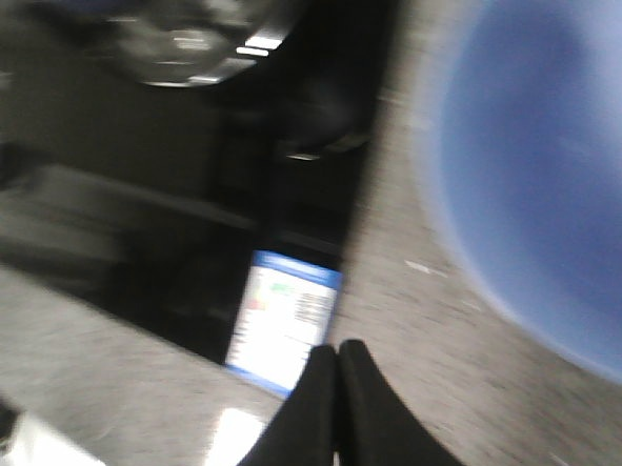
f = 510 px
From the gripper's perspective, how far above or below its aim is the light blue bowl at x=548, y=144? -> 3.3 centimeters up
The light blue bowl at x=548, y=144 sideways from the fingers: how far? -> 8.6 centimeters right
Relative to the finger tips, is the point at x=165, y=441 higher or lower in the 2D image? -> lower
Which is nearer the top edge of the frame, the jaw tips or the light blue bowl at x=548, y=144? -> the light blue bowl at x=548, y=144
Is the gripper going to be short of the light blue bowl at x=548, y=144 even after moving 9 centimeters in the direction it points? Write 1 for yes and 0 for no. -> 1
